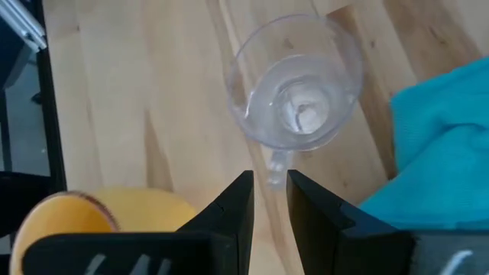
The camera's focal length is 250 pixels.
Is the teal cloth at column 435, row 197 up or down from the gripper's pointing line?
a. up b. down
b. down
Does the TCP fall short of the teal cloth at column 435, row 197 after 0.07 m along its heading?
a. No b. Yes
a. No
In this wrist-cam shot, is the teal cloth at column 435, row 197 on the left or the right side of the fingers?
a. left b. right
b. right
